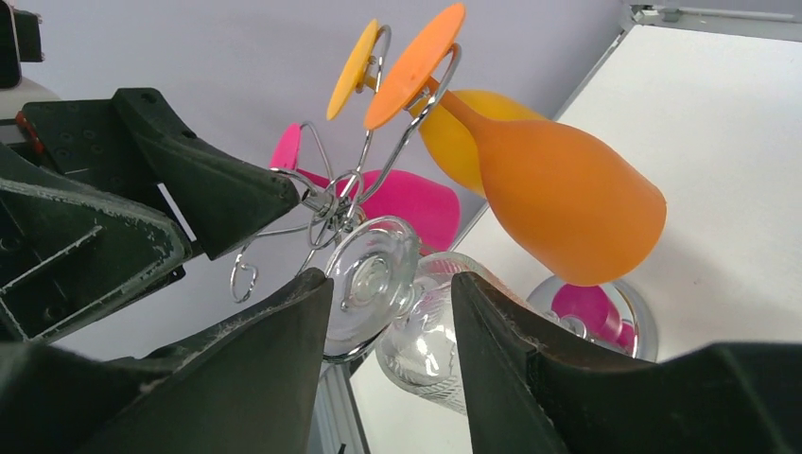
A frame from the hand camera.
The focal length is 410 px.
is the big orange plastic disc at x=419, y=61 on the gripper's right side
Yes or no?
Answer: yes
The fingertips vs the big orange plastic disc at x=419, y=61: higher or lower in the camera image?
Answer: lower
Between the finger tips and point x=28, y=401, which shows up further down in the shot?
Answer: point x=28, y=401
